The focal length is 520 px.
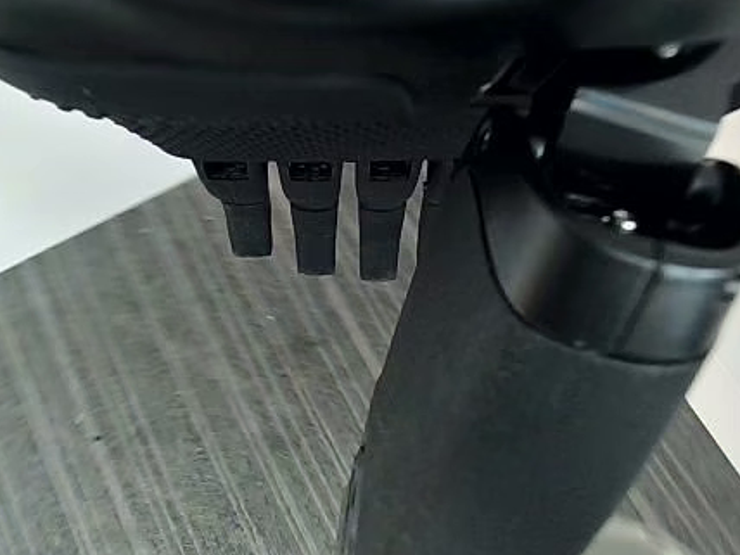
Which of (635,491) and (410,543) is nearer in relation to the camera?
(410,543)

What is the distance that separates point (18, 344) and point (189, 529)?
0.975ft

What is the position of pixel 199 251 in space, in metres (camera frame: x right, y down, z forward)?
(-0.211, -0.033, 0.647)

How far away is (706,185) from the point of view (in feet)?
0.205

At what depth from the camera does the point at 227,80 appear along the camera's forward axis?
0.200ft

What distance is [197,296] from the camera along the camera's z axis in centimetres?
63.4

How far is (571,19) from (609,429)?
49 millimetres

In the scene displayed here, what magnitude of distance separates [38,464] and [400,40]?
0.696 metres

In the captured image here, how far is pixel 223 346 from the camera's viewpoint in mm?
620

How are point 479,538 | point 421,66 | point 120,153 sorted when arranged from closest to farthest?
point 421,66 → point 479,538 → point 120,153

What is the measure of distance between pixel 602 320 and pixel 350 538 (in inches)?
2.94

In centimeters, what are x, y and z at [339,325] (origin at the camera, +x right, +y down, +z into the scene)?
(-3.6, 5.7, 62.6)

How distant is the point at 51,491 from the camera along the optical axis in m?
0.587

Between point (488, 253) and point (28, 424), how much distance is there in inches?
27.35

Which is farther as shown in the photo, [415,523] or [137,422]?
[137,422]

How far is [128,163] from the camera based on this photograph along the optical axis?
0.590m

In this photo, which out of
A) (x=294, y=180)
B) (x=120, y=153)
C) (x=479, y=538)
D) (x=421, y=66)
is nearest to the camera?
(x=421, y=66)

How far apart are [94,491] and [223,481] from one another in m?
0.144

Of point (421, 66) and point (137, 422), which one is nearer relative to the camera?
point (421, 66)

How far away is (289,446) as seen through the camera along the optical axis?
596 mm

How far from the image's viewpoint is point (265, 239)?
151mm

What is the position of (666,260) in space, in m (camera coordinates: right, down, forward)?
(0.032, -0.002, 0.057)

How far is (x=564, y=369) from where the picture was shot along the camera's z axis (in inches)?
2.52
